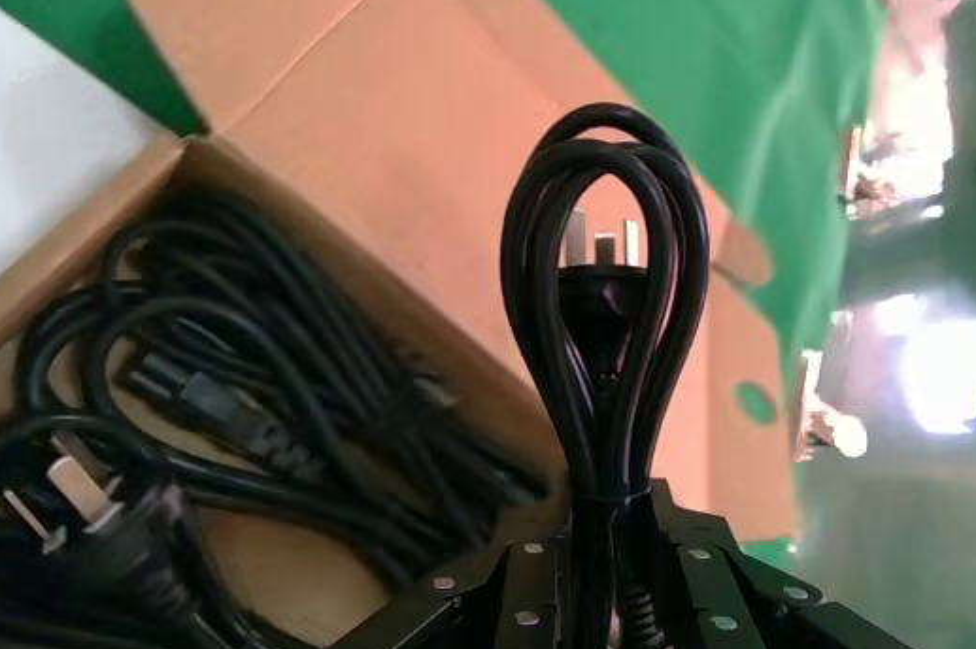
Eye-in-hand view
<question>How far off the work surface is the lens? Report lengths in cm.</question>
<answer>26.8</answer>
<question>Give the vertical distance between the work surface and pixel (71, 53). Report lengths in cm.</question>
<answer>0.0</answer>
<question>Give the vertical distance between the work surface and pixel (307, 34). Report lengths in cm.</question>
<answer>3.8</answer>
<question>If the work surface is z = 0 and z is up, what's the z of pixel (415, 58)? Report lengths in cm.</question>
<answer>2.6</answer>
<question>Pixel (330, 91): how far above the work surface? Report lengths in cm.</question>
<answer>4.3</answer>
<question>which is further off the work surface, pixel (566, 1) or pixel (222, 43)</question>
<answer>pixel (222, 43)</answer>
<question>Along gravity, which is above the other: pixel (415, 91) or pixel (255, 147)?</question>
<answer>pixel (255, 147)</answer>
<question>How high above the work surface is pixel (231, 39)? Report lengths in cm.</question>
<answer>4.8</answer>
